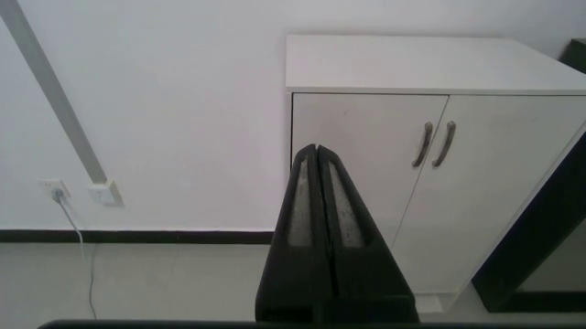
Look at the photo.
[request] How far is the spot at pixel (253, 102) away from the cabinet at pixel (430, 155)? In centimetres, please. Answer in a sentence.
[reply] In the real scene, the spot at pixel (253, 102) and the cabinet at pixel (430, 155) are separated by 43.6 cm, point to point.
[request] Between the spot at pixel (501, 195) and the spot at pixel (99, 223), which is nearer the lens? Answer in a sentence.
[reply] Checking the spot at pixel (99, 223) against the spot at pixel (501, 195), the one with less depth is the spot at pixel (501, 195).
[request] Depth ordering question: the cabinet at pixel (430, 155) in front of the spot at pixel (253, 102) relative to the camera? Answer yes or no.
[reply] Yes.
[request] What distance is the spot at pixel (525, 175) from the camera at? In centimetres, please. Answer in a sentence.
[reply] Looking through the camera, the spot at pixel (525, 175) is about 56.0 cm away.
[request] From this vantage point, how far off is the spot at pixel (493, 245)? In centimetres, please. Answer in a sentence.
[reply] The z-distance from the camera to the spot at pixel (493, 245) is 69.4 cm.
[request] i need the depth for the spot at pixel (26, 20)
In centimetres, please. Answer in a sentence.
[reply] The range from the camera to the spot at pixel (26, 20) is 62.8 cm.
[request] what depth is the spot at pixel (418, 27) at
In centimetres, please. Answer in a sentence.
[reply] The spot at pixel (418, 27) is at a depth of 65.1 cm.
